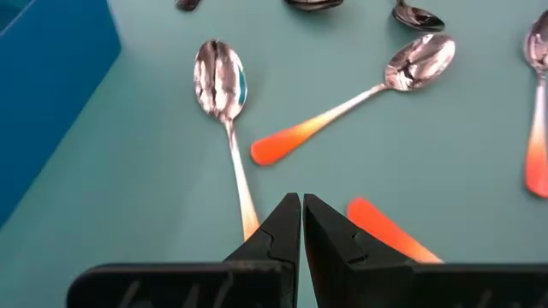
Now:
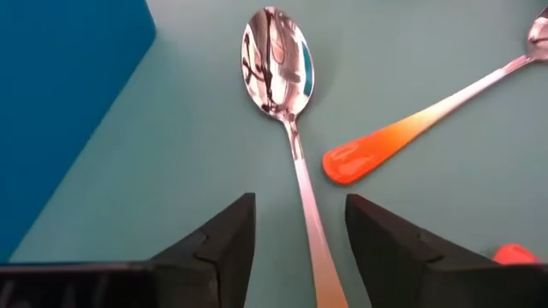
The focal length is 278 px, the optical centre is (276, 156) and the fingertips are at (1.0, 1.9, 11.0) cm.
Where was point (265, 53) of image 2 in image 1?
[212, 74]
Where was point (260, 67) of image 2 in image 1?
[209, 84]
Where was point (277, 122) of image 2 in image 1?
[219, 123]
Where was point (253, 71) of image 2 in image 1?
[204, 87]
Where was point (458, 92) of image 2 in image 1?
[341, 105]
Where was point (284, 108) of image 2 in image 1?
[224, 113]
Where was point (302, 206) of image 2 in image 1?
[236, 182]
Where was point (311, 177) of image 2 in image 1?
[242, 161]
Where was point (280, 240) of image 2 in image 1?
[221, 206]
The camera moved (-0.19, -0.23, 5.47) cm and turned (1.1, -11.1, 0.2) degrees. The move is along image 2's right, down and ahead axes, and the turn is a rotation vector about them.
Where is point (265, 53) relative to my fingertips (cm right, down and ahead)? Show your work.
In image 1: (212, 74)
Lens distortion: small
With the camera's turn undone = (212, 74) rotated by (-1.1, 11.1, -0.2) degrees = (267, 82)
Shift in y = 82 - 53 = 29 px
Pixels from centre = 82 - 156 = -74 px
Depth = (focal length * move down - pixels from centre * move ahead) / shift = (278 * (-0.23) - (-74) * 5.47) / 29 = (-63.94 - (-404.78)) / 29 = 340.84 / 29 = 11.8 cm
Right of the camera = (x - centre x) * depth / focal length = (265 - 276) * 11.8 / 278 = -0.5 cm
Down from the camera = (y - centre y) * depth / focal length = (53 - 156) * 11.8 / 278 = -4.4 cm
Offset = (right, down, depth) - fingertips = (-0.5, -4.4, 11.8) - (1.0, 1.9, 11.0) = (-1.5, -6.3, 0.8) cm
Would closing now pinch that exact spot? no
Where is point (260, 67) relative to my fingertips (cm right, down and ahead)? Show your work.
In image 1: (209, 84)
Lens distortion: small
With the camera's turn undone = (209, 84) rotated by (-1.1, 11.1, -0.2) degrees = (264, 92)
Shift in y = 92 - 67 = 25 px
Pixels from centre = 92 - 156 = -64 px
Depth = (focal length * move down - pixels from centre * move ahead) / shift = (278 * (-0.23) - (-64) * 5.47) / 25 = (-63.94 - (-350.08)) / 25 = 286.14 / 25 = 11.4 cm
Right of the camera = (x - centre x) * depth / focal length = (260 - 276) * 11.4 / 278 = -0.7 cm
Down from the camera = (y - centre y) * depth / focal length = (67 - 156) * 11.4 / 278 = -3.6 cm
Offset = (right, down, depth) - fingertips = (-0.7, -3.6, 11.4) - (1.0, 1.9, 11.0) = (-1.7, -5.5, 0.4) cm
Would closing now pinch that exact spot? no
